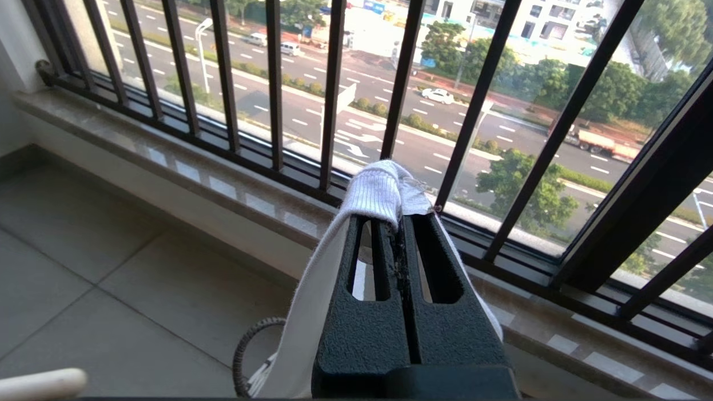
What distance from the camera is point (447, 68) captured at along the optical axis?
2.017 feet

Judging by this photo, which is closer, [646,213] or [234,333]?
[646,213]

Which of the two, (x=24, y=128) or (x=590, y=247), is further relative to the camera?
(x=24, y=128)

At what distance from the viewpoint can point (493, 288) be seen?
30.61 inches

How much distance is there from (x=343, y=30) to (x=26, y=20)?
3.087 feet

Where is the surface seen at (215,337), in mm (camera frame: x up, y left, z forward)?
(-341, 350, 921)

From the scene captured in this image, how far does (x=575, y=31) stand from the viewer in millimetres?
514

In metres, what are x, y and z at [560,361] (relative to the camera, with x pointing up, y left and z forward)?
(-0.318, -0.403, 0.724)

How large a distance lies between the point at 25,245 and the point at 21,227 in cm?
8.0

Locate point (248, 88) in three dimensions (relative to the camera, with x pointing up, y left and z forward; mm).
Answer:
(252, 242, 834)

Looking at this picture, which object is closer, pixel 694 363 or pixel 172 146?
pixel 694 363

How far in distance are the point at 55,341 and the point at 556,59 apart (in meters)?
1.20

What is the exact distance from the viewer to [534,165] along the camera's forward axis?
0.65 meters

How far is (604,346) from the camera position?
28.43 inches

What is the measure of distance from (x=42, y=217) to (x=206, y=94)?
68.3cm

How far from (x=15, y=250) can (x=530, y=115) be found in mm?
1345

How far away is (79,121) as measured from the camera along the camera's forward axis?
1.03 metres

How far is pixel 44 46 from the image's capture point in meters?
1.04

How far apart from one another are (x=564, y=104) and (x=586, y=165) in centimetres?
12.4

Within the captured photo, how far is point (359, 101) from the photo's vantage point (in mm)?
725

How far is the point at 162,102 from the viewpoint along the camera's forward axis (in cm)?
102.6
